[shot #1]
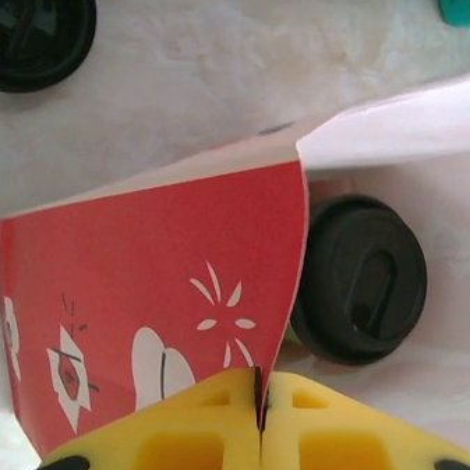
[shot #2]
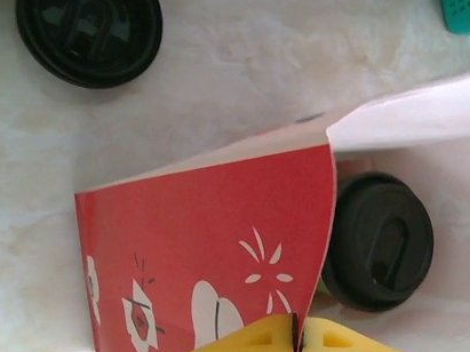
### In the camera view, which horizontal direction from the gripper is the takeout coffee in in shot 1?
right

